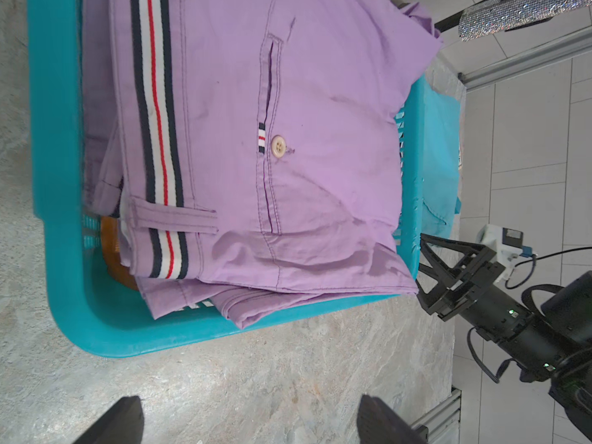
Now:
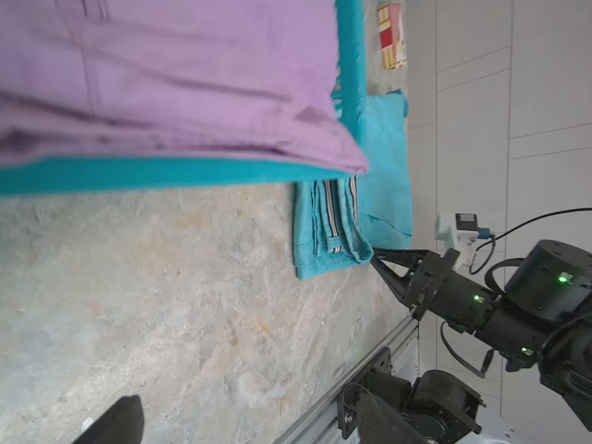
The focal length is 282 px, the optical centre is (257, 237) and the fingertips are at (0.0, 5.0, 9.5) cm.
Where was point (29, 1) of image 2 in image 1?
[253, 235]
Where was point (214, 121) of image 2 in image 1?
[328, 287]
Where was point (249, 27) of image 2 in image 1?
[345, 207]
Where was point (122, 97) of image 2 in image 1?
[290, 283]
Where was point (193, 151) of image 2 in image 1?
[314, 299]
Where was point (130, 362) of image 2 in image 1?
[228, 405]
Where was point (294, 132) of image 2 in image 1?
[370, 284]
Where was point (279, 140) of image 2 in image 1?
[361, 289]
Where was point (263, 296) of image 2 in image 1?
[320, 365]
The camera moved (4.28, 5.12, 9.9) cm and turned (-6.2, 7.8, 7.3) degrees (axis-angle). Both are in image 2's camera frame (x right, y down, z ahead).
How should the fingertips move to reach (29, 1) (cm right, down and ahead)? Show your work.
In image 1: (253, 235)
Lens distortion: small
With the camera's turn undone = (253, 235) rotated by (6.2, -7.8, -7.3) degrees = (212, 207)
Shift in y = 207 - 1 = 206 px
Pixels from centre = 207 - 237 = -30 px
Depth = (focal length · move down - pixels from centre · move ahead) / shift = (282 · 5.12 - (-30) · 9.9) / 206 = (1443.84 - (-297)) / 206 = 1740.84 / 206 = 8.5 cm
Right of the camera ≈ -6.8 cm
Down from the camera ≈ -6.7 cm
Offset = (right, down, depth) - fingertips = (-6.8, -6.7, 8.5) - (0.0, 5.0, 9.5) = (-6.8, -11.7, -1.0) cm
If I closed now, would that point be between the fingertips? no
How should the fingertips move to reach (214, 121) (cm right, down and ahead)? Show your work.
In image 1: (328, 287)
Lens distortion: small, but non-square pixels can throw off triangulation
Depth by eye ≈ 12.7 cm
Right of the camera ≈ -2.0 cm
Down from the camera ≈ -4.9 cm
Offset = (right, down, depth) - fingertips = (-2.0, -4.9, 12.7) - (0.0, 5.0, 9.5) = (-2.0, -9.9, 3.2) cm
If I closed now, would that point be between the fingertips? no
